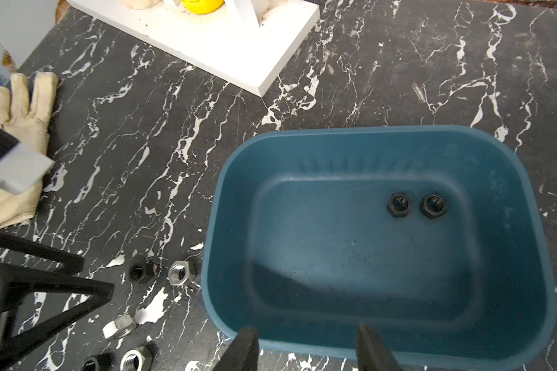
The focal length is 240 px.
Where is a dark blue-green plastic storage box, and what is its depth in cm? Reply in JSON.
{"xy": [345, 131], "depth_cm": 20.9}
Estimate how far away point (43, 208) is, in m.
0.317
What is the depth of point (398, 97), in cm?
28.9
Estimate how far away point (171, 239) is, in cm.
27.5
